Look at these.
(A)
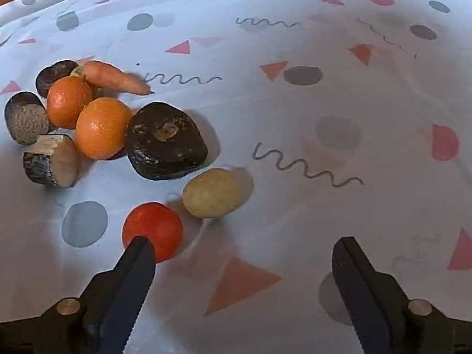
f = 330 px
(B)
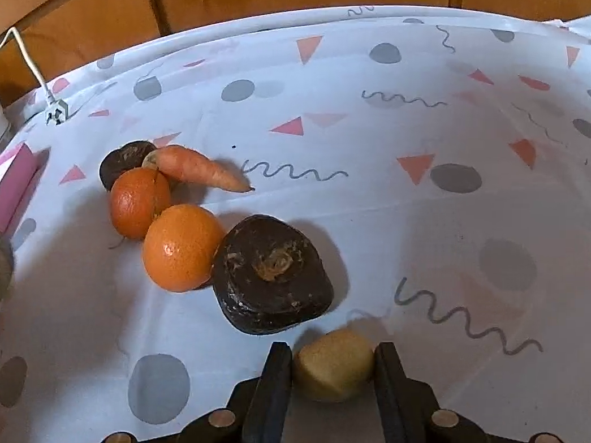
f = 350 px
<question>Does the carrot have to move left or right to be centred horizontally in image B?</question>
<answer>Right</answer>
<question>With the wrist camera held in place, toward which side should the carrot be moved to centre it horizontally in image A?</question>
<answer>Right</answer>
